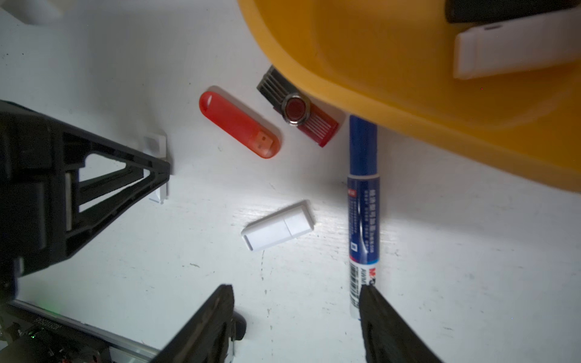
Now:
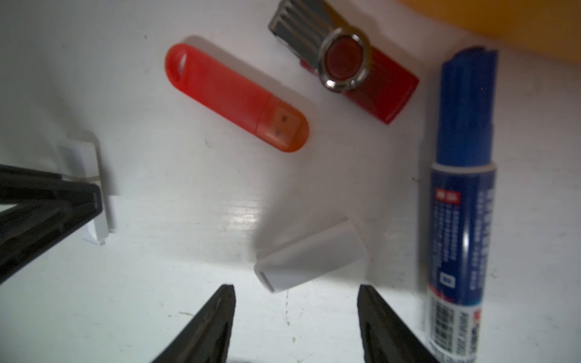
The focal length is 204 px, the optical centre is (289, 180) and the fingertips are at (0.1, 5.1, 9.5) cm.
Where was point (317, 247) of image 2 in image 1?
[280, 221]
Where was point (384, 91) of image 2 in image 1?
[318, 128]
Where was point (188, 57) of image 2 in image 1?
[212, 97]
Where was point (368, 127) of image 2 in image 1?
[311, 148]
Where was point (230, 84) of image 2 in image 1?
[233, 116]
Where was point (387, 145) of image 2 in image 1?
[322, 159]
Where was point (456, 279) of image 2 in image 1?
[357, 246]
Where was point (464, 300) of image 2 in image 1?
[362, 260]
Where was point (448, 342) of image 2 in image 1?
[356, 291]
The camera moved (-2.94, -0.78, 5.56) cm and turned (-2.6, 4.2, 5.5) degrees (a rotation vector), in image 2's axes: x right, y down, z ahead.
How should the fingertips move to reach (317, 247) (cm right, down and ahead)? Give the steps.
Match in image 1: (280, 221)
Lens distortion: small
Corrected for the turn = (280, 221) rotated by (2.6, -4.2, -5.5) degrees = (269, 213)
Shift in x = 269 - 317 = -48 px
Pixels from centre = 269 - 289 = -20 px
Depth = (focal length * move right - pixels from centre * move ahead) / shift = (204 * (-2.94) - (-20) * 5.56) / (-48) = (-599.76 - (-111.2)) / (-48) = -488.56 / (-48) = 10.2 cm
Right of the camera ≈ 1.4 cm
Down from the camera ≈ 3.1 cm
Offset = (right, down, depth) - fingertips = (1.4, 3.1, 10.2) - (0.1, 5.1, 9.5) = (1.3, -2.0, 0.7) cm
Between the fingers? maybe
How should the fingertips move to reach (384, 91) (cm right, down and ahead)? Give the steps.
Match in image 1: (318, 128)
Lens distortion: small
Corrected for the turn = (318, 128) rotated by (2.6, -4.2, -5.5) degrees = (298, 117)
Shift in x = 298 - 384 = -86 px
Pixels from centre = 298 - 289 = 9 px
Depth = (focal length * move right - pixels from centre * move ahead) / shift = (204 * (-2.94) - 9 * 5.56) / (-86) = (-599.76 - 50.04) / (-86) = -649.8 / (-86) = 7.6 cm
Right of the camera ≈ 3.5 cm
Down from the camera ≈ -3.1 cm
Offset = (right, down, depth) - fingertips = (3.5, -3.1, 7.6) - (0.1, 5.1, 9.5) = (3.4, -8.2, -1.9) cm
Between the fingers? no
